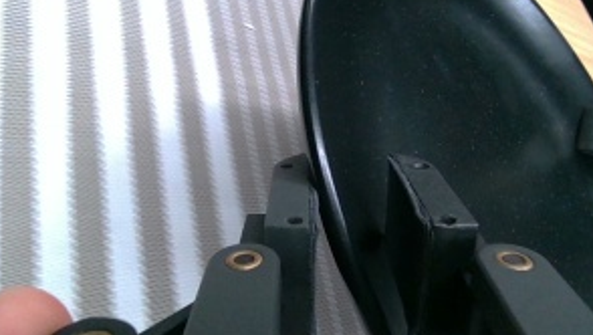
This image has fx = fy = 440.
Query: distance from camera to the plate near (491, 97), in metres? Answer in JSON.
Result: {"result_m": 0.202}
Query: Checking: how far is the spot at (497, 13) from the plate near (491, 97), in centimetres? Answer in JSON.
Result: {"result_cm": 4.7}
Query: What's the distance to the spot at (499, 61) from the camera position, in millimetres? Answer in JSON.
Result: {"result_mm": 212}
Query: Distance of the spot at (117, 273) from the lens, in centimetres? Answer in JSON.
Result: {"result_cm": 16.2}
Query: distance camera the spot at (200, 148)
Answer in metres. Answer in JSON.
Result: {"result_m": 0.200}
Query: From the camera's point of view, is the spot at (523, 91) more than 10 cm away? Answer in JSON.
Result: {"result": true}
